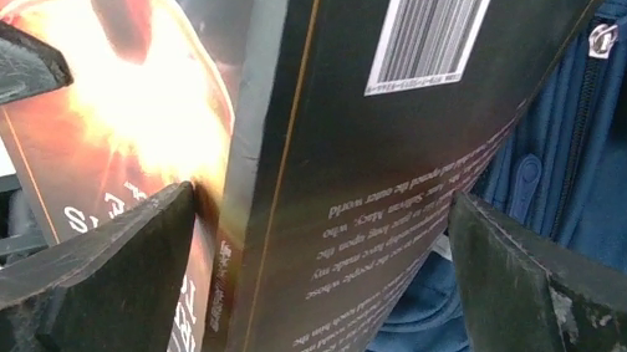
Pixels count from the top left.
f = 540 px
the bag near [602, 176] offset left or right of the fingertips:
Right by 4.5 inches
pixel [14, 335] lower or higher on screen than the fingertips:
Lower
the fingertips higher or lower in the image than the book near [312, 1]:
Lower
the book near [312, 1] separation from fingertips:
2.7 inches
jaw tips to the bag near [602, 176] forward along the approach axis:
1.8 inches
